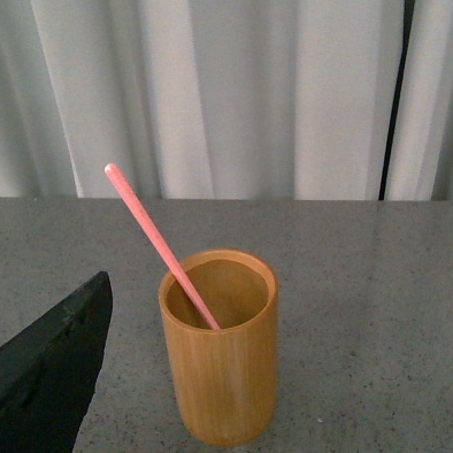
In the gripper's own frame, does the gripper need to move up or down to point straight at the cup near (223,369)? Down.
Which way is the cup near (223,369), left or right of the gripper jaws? Left.
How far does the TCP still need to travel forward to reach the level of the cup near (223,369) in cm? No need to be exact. 12 cm.
